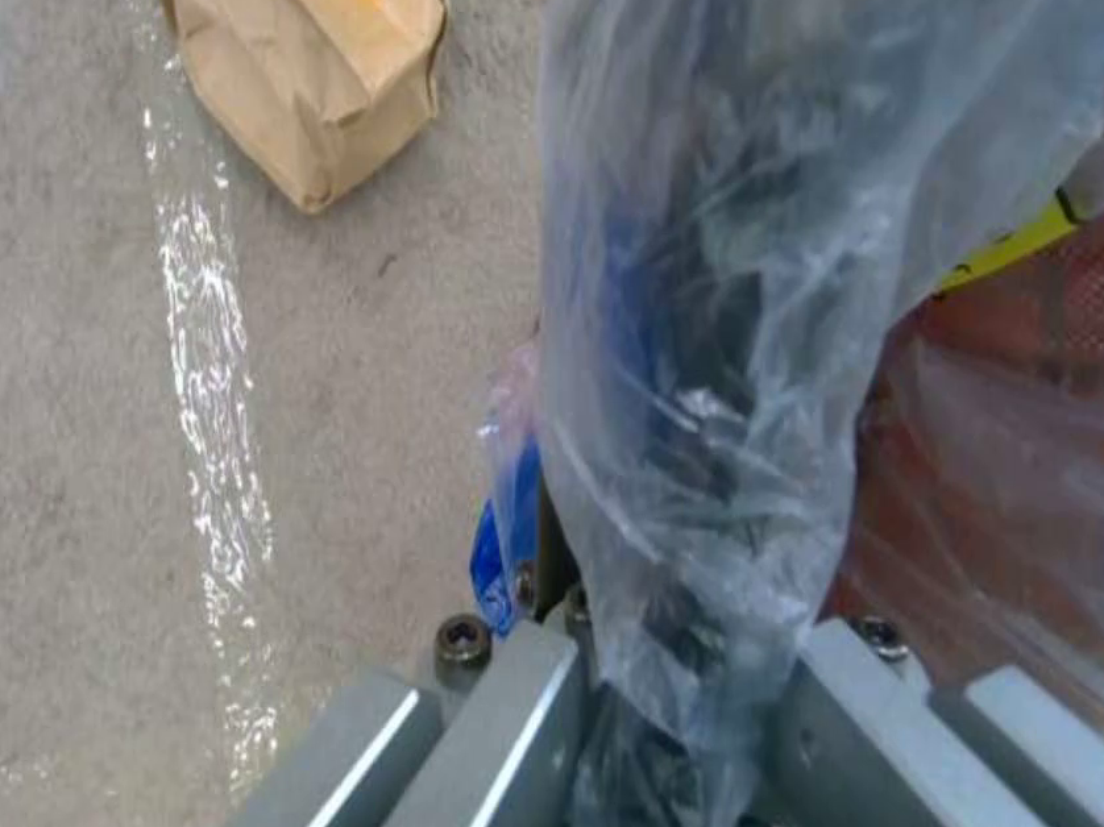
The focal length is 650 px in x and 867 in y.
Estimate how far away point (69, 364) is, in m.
0.364
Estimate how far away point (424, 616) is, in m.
0.421
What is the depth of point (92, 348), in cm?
36.7
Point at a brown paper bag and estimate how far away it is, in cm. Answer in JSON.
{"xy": [310, 63], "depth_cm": 33.1}
